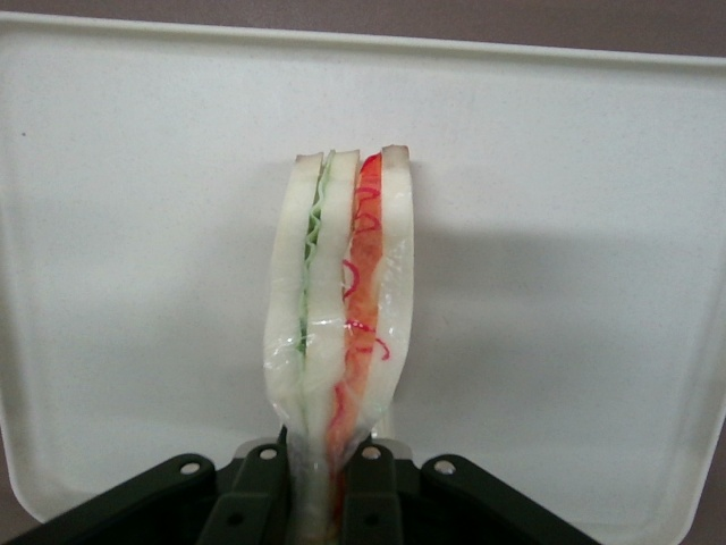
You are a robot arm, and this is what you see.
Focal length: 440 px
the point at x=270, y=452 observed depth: 12 centimeters
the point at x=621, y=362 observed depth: 23 centimeters
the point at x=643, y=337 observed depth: 22 centimeters
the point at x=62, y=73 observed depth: 20 centimeters
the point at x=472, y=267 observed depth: 22 centimeters
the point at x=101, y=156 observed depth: 21 centimeters
